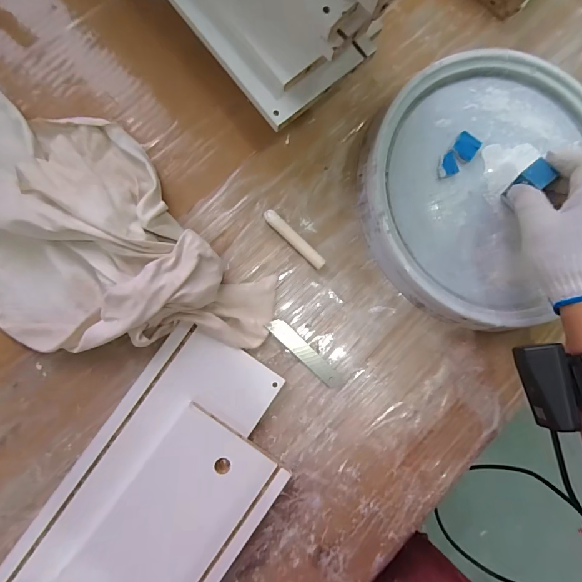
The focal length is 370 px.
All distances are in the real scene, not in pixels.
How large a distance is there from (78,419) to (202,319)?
0.159 metres

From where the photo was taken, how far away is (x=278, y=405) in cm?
38.0

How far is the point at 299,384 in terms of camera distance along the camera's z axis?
0.383 meters

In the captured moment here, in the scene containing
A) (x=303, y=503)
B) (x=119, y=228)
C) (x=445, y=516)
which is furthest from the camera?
(x=445, y=516)

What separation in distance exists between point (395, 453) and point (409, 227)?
239 mm

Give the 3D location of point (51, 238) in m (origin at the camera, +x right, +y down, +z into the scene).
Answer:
(-0.224, -0.049, 0.344)

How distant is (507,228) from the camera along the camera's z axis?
0.399 m

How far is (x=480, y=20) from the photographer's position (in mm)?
436

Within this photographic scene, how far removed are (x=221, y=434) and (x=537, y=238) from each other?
34.8cm

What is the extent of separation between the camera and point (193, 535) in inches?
13.76

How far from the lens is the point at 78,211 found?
32.5 cm

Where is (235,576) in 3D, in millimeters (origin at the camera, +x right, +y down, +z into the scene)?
(-55, 282, 363)

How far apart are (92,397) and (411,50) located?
511 millimetres

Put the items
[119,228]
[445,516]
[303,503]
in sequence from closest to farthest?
[119,228]
[303,503]
[445,516]

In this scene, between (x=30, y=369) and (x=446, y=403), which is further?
(x=446, y=403)

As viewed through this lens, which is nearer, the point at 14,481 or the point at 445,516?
the point at 14,481

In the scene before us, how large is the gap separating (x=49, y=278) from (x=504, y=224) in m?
0.471

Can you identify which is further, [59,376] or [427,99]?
[427,99]

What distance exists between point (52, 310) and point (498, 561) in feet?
4.655

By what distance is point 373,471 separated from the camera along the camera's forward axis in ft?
1.270

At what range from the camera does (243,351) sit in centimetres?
36.5

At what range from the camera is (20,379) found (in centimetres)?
35.1

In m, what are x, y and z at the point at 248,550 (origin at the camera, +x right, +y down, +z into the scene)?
(-0.043, 0.258, 0.365)
